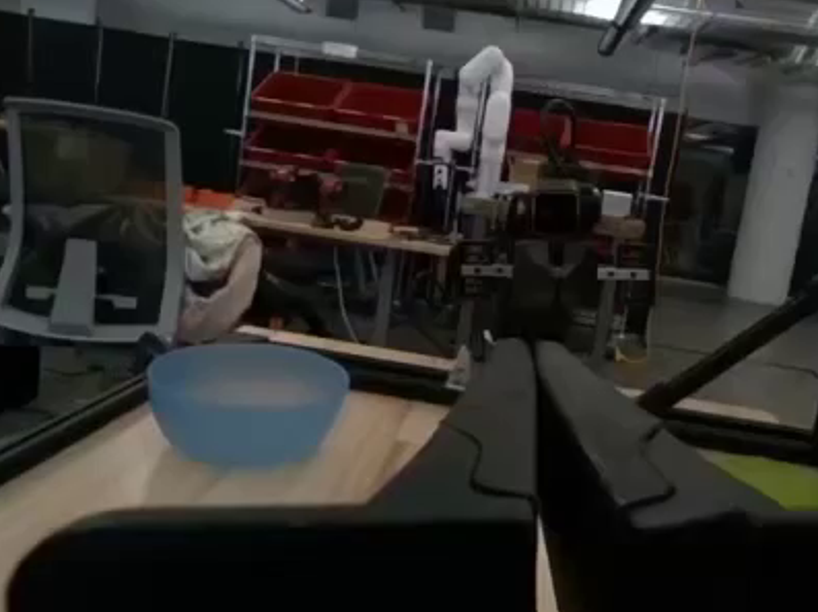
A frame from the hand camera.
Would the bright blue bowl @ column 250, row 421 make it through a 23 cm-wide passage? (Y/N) Y
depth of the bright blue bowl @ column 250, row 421 around 53.2 cm
